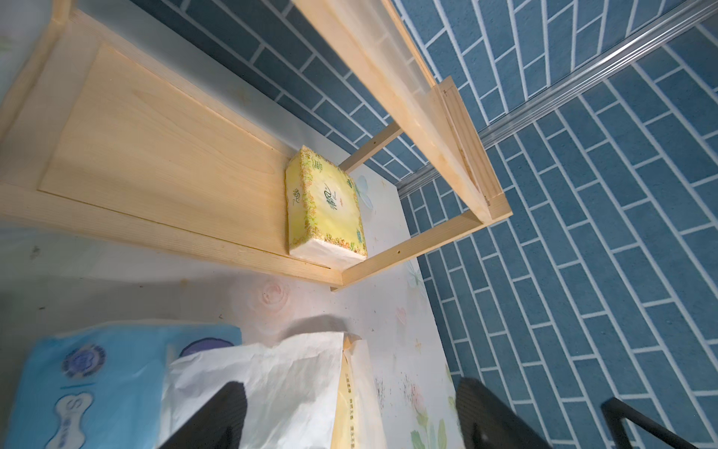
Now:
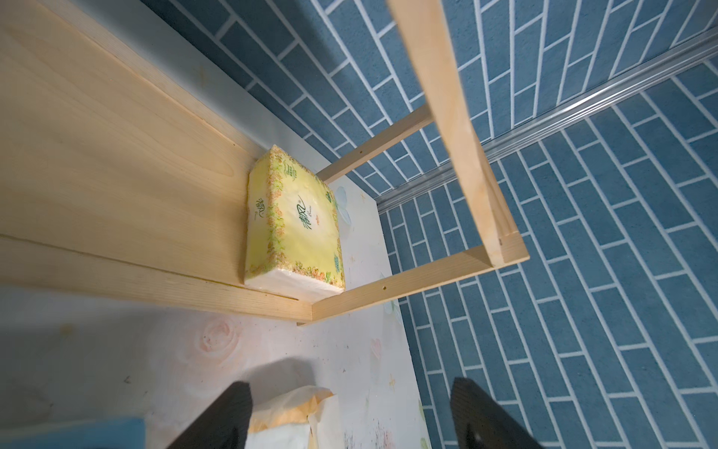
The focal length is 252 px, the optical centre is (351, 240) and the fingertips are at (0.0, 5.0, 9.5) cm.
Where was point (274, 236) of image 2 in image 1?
[309, 215]
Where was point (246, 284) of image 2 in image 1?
[290, 254]
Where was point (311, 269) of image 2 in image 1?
[339, 240]
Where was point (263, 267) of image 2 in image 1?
[303, 239]
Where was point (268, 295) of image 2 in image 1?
[307, 263]
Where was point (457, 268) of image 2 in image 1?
[455, 229]
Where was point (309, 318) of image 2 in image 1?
[340, 283]
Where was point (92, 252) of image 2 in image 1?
[195, 231]
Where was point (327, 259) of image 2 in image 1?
[351, 232]
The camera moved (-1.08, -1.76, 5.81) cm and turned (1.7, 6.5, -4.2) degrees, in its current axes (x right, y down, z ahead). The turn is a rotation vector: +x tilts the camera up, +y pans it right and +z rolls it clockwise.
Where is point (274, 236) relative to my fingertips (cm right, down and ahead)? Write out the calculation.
In image 1: (309, 215)
Lens distortion: small, but non-square pixels can throw off triangulation
Depth by eye ~ 19.5 cm
Right of the camera = (x - centre x) * depth / focal length = (274 - 351) * 19.5 / 252 = -6.0 cm
Down from the camera = (y - centre y) * depth / focal length = (236 - 240) * 19.5 / 252 = -0.3 cm
From the fingertips = (right, down, depth) - fingertips = (-6.0, -0.3, 19.5) - (0.0, 5.0, 9.5) = (-6.0, -5.3, 10.0) cm
Would closing now pinch that exact spot? no
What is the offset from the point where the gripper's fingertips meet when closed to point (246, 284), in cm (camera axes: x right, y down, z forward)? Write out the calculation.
In image 1: (290, 254)
Lens distortion: small, but non-square pixels can throw off triangulation
Depth by eye ~ 20.9 cm
Right of the camera ~ -8.7 cm
Down from the camera ~ 3.4 cm
From the fingertips = (right, down, depth) - fingertips = (-8.7, 3.4, 20.9) - (0.0, 5.0, 9.5) = (-8.7, -1.6, 11.4) cm
Would closing now pinch that exact spot? no
